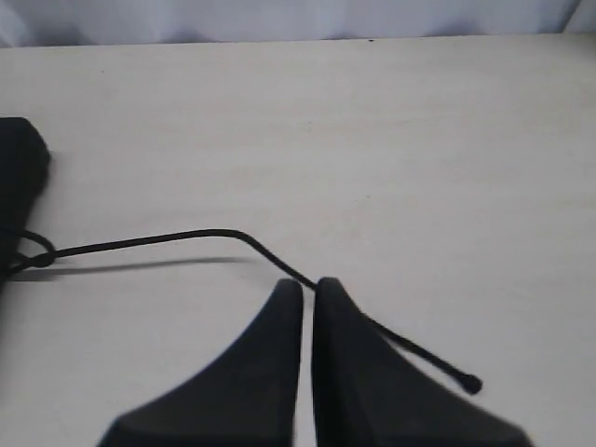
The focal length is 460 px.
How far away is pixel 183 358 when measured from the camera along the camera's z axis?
0.388 m

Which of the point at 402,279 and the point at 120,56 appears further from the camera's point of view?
the point at 120,56

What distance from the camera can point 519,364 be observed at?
38.3 centimetres

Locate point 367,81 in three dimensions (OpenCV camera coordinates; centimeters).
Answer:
(9.2, -16.3, 60.4)

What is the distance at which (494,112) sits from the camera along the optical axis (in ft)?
1.862

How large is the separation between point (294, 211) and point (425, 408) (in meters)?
0.418

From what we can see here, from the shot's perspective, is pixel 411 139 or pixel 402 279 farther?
pixel 411 139

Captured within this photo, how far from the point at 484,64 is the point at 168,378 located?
54.7 cm

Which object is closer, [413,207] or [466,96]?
[413,207]

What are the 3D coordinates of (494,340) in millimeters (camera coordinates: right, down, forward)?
(169, 115, 395)

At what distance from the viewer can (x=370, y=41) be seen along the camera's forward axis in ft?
2.153

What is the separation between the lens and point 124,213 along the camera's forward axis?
1.568ft

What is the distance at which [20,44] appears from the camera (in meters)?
0.651

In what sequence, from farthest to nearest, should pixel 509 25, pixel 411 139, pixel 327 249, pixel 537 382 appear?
1. pixel 509 25
2. pixel 411 139
3. pixel 327 249
4. pixel 537 382

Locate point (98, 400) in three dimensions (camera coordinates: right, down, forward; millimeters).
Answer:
(-158, 156, 369)

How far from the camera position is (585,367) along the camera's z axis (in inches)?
14.99

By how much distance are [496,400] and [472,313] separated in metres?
0.073

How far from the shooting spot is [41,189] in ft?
1.629

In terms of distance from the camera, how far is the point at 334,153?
527 millimetres

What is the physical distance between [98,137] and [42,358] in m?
0.260

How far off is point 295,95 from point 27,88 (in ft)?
1.130

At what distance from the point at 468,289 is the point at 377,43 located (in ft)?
1.263

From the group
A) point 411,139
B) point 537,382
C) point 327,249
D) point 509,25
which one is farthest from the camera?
point 509,25
